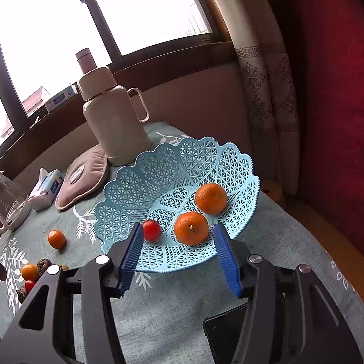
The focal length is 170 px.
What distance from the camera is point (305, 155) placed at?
0.770 m

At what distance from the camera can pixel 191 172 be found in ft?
0.929

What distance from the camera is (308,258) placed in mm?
132

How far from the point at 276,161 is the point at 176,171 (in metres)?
0.773

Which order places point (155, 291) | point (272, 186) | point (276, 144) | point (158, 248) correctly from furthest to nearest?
point (272, 186)
point (276, 144)
point (158, 248)
point (155, 291)

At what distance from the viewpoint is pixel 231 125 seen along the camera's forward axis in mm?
821

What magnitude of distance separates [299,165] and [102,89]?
0.990 m

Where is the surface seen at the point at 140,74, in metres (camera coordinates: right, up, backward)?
(-0.152, 0.406, -0.543)

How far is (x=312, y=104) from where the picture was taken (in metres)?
0.595

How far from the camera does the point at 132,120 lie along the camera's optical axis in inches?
14.96

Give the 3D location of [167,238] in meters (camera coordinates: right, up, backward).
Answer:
(-0.019, -0.074, -0.217)

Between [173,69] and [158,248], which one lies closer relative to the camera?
[158,248]

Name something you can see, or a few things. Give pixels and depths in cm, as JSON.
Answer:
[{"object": "dark phone", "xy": [224, 327], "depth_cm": 10.8}, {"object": "dark brown fruit", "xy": [44, 264], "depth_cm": 20.8}, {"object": "blue lattice basket", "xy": [202, 157], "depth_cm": 27.3}, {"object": "red cherry tomato", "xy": [151, 230], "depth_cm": 20.9}]

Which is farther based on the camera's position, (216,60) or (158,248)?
(216,60)

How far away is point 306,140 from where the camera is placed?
0.722m

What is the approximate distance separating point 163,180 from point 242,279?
0.237m

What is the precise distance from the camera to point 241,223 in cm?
16.2

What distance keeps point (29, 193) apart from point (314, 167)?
1.411m
